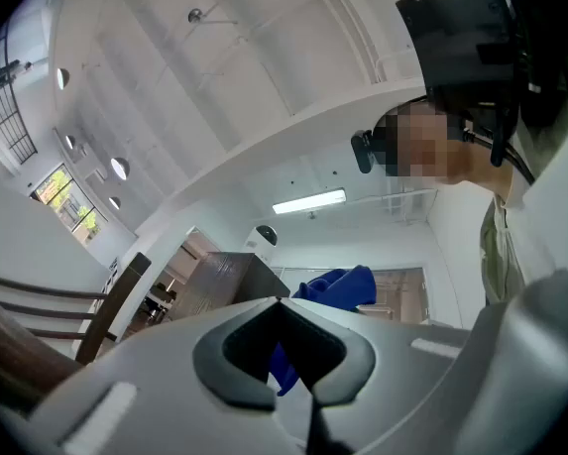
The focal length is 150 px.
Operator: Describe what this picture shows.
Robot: A wide-angle view past gripper jaws shows a white room with ceiling lights, a wooden chair back on the left, a brown box-like object, a blue cloth-like item, and a person with a blurred face wearing head-mounted gear on the right.
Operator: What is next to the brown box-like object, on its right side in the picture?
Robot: A bright blue cloth-like item is next to it.
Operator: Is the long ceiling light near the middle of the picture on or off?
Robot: The long ceiling light is on.
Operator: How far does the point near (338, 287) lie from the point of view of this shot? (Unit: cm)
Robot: 16 cm
